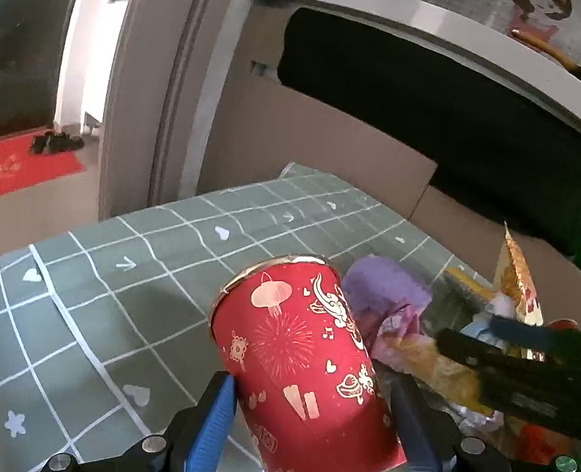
[request] How far into the scene is the surface at x=404, y=468, counting from the camera? I need it in centimetres. Just the number.
[reply] 15.9
[request] I need to know: is the surface at x=563, y=124 over 56 centimeters from the camera?
[reply] no
[request] Straight-line distance, the surface at x=270, y=188 to the surface at x=165, y=370? I need it in centimetres. Just the number.
[reply] 29.3
[request] Which object has the greater depth, the surface at x=247, y=288 or the surface at x=270, y=188?
[reply] surface at x=270, y=188
[request] From where this photo was taken, how far away is the surface at x=165, y=370? I need it in centimetres. Just the number.
[reply] 16.4
[request] Depth reading at the surface at x=230, y=19? I need it in centimetres. Just the number.
[reply] 59.8
[request] Is the surface at x=333, y=306 at less than 30 centimeters from the camera?
[reply] yes
